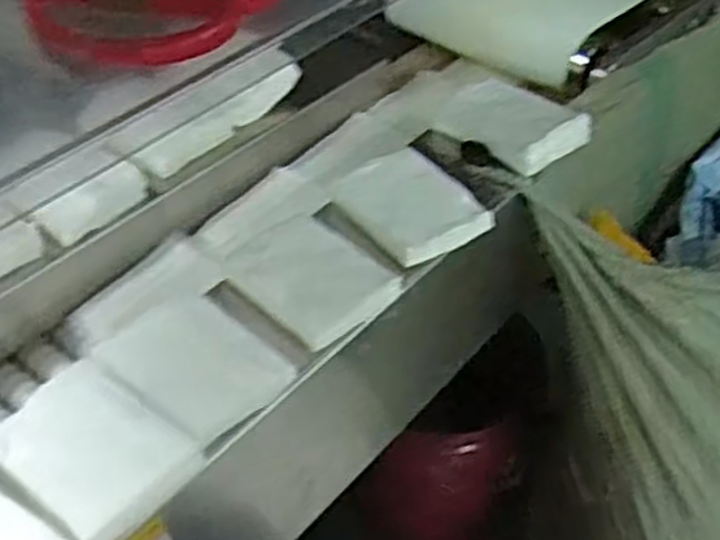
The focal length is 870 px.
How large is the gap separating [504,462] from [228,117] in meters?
0.68

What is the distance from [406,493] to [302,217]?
0.75m

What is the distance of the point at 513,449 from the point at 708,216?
1.342ft

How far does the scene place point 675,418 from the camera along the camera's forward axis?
75.4 cm

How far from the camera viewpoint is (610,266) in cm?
65.4

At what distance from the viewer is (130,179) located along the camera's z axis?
0.62 m

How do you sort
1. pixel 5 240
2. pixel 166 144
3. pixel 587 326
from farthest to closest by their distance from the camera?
1. pixel 587 326
2. pixel 166 144
3. pixel 5 240

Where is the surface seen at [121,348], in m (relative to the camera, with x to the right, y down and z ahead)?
(-0.138, 0.045, 0.506)

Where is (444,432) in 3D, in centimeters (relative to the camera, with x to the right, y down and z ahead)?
(11.6, 22.5, 119.4)

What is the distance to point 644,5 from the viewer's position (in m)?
0.79

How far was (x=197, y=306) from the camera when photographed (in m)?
0.52

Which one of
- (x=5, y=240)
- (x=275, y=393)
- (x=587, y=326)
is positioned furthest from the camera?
(x=587, y=326)

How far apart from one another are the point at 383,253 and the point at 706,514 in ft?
1.54

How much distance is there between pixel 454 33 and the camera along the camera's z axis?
0.82 metres

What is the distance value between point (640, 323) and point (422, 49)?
0.33 m

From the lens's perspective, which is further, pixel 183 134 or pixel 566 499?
pixel 566 499

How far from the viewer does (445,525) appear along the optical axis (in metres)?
1.22

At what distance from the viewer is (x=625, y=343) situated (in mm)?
707

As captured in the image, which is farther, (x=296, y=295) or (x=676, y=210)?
(x=676, y=210)

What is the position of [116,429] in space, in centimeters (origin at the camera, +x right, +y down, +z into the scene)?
(-12.8, 8.4, 45.9)

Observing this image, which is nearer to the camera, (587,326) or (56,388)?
(56,388)

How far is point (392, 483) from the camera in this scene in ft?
4.09

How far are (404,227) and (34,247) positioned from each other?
0.24m
